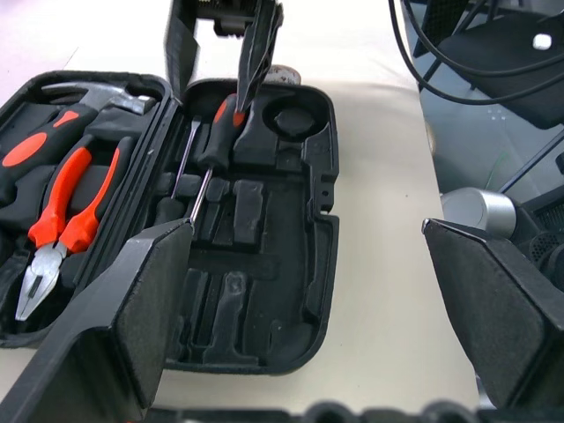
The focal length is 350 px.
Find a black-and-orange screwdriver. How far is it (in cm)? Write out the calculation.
Position in the image: (227, 125)
Edge pixels: (201, 154), (228, 164)
Size in pixels = √((228 − 201)² + (164 − 154)²) = 29 px
True size ≈ 2.3 cm
Depth = focal length × true size ÷ size in pixels = 350 × 2.3 ÷ 29 = 27.8 cm
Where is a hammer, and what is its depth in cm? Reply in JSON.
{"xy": [46, 147], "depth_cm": 26.9}
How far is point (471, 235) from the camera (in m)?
0.08
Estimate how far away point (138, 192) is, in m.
0.24
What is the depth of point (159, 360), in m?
0.07
